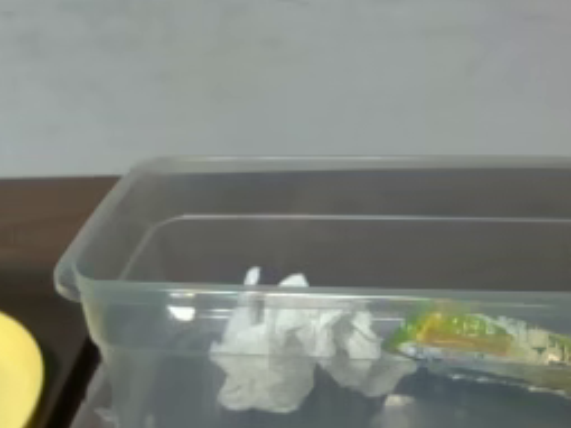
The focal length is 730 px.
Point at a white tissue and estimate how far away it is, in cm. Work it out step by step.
Pixel: (281, 339)
Edge pixels: (211, 349), (412, 361)
Span in the image = sqrt((412 - 211)^2 + (361 - 349)^2) = 201 px
Physical span ≈ 8.0 cm
Depth = focal length * physical span / span in the image = 730 * 8.0 / 201 = 29.1 cm
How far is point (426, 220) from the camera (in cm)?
38.1
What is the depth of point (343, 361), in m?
0.289
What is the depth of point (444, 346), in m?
0.282
